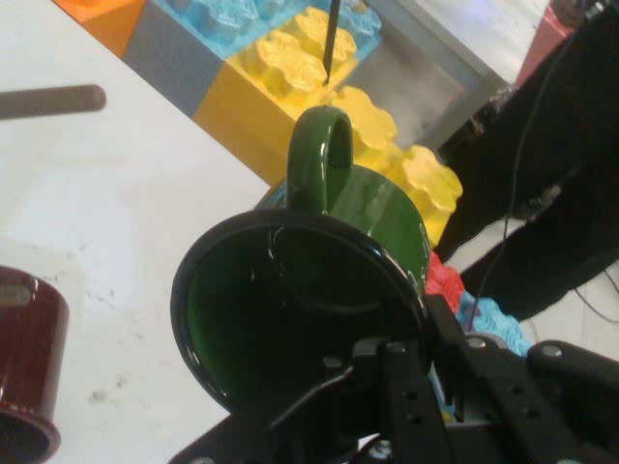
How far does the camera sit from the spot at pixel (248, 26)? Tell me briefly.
The spot at pixel (248, 26) is at a depth of 101.0 centimeters.
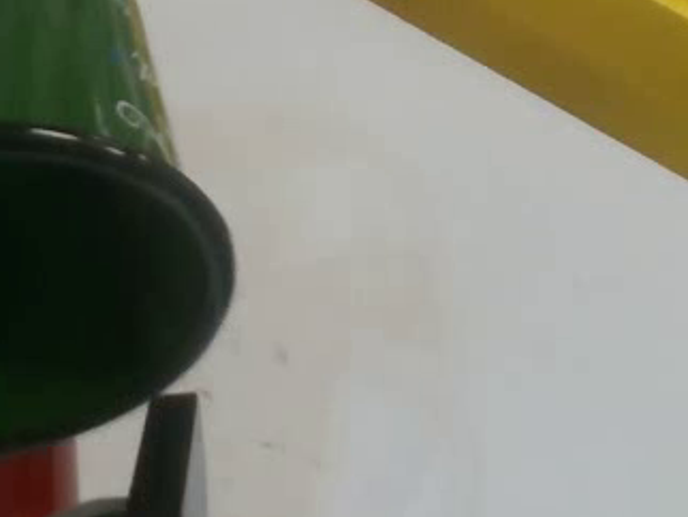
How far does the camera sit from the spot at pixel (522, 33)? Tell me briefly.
The spot at pixel (522, 33) is at a depth of 98.3 centimeters.
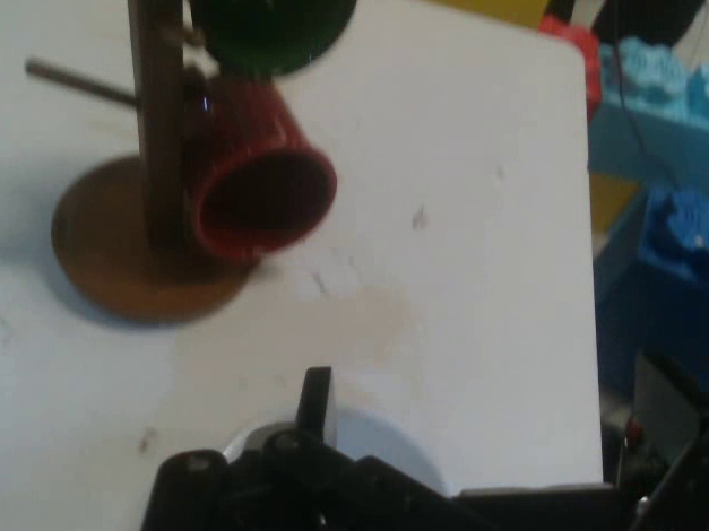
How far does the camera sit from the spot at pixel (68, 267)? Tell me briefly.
The spot at pixel (68, 267) is at a depth of 47.2 centimeters.
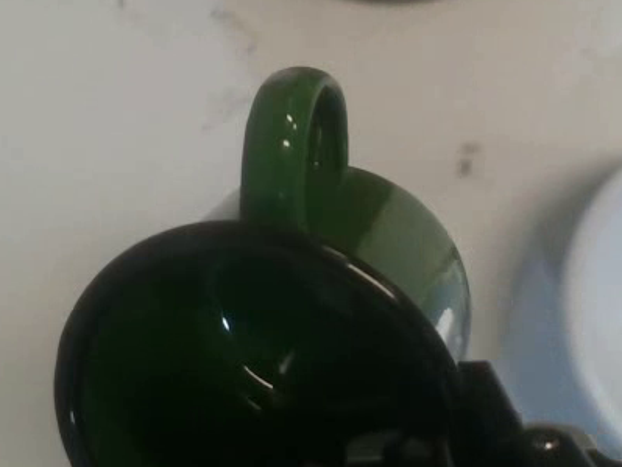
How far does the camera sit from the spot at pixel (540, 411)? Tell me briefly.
The spot at pixel (540, 411) is at a depth of 40.2 centimeters.
